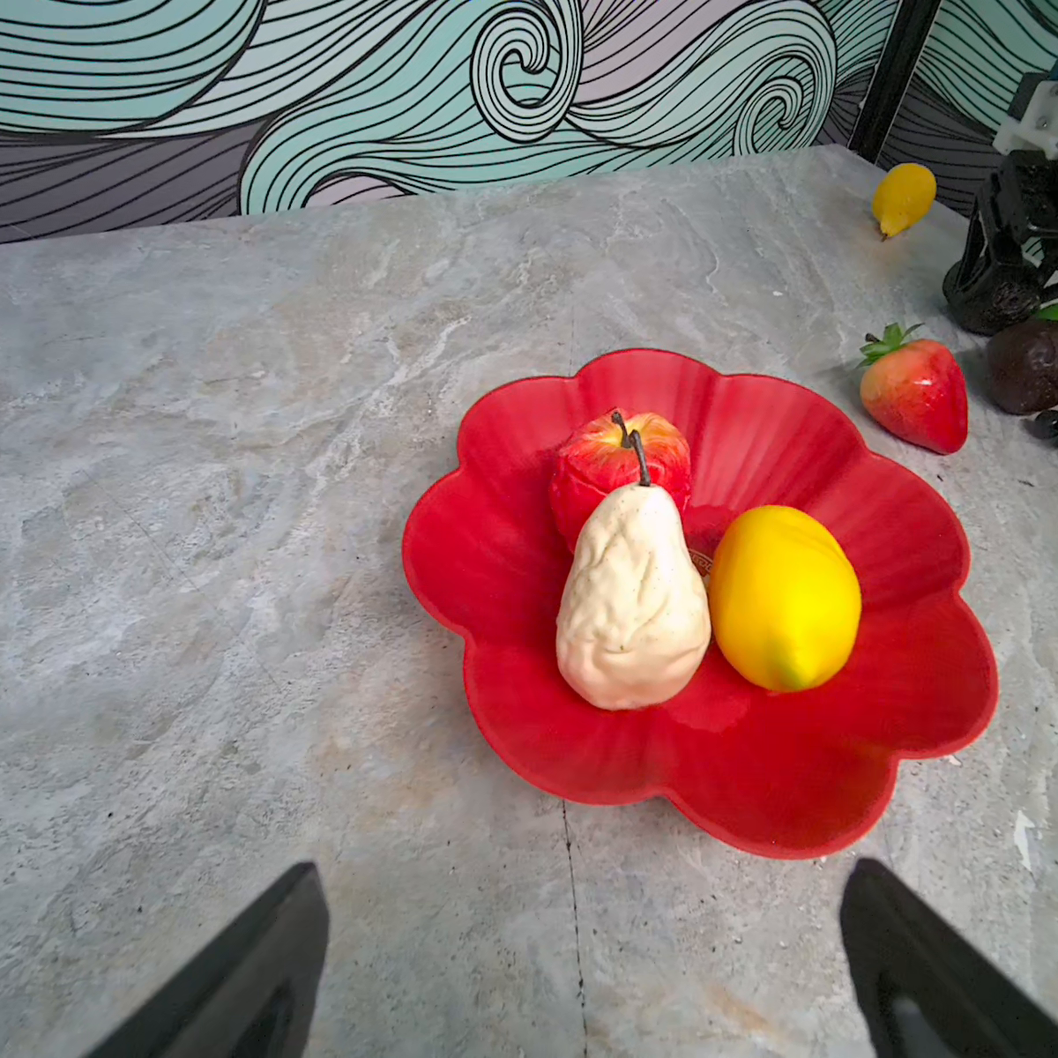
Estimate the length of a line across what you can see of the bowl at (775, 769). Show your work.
Physical span ≈ 24.5 cm
Edge pixels: (411, 513), (996, 683)
Apparent span = √((996 - 411)² + (683 - 513)²) = 609 px
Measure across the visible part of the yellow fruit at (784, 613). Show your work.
Physical span ≈ 7.4 cm
Edge pixels: (784, 507), (784, 690)
Apparent span = 690 - 507 = 183 px
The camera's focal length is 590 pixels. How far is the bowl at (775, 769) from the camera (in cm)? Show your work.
Distance = focal length · physical span / apparent span = 590 · 24.5 / 609 = 23.7 cm
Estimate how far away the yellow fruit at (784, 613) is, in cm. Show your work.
Distance = focal length · physical span / apparent span = 590 · 7.4 / 183 = 23.9 cm
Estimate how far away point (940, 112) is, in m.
0.709
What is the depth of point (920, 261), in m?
0.572
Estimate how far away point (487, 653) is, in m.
0.226
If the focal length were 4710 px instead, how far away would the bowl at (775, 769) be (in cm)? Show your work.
Distance = focal length · physical span / apparent span = 4710 · 24.5 / 609 = 189.5 cm
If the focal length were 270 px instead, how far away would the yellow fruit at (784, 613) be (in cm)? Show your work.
Distance = focal length · physical span / apparent span = 270 · 7.4 / 183 = 10.9 cm
